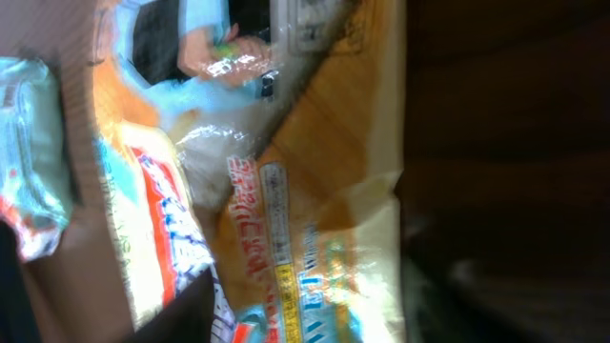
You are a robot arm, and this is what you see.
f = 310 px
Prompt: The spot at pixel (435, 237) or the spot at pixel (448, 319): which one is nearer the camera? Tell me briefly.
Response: The spot at pixel (448, 319) sits closer.

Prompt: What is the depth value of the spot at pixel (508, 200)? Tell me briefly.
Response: 76mm.

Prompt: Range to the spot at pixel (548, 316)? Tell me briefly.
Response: 76mm, roughly.

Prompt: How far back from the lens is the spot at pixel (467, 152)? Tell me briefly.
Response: The camera is 79mm from the spot at pixel (467, 152).

